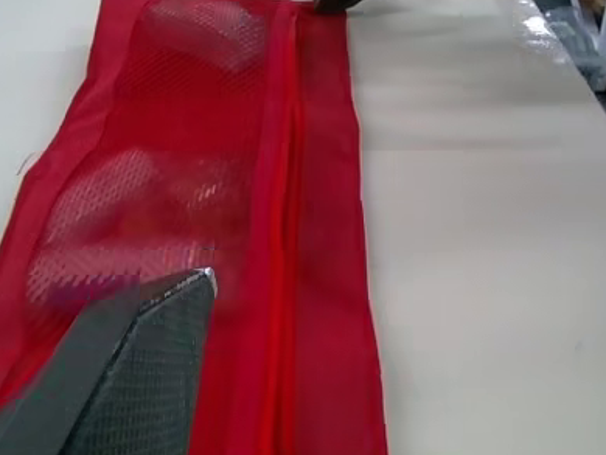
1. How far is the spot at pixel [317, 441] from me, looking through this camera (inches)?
8 inches.
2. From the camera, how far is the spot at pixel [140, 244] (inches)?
11 inches.
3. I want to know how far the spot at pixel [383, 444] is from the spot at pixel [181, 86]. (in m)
0.23 meters.
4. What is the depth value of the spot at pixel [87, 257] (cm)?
27 centimeters.
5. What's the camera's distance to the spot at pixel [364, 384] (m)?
0.23 meters.
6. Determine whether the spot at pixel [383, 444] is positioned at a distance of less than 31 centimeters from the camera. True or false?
True.
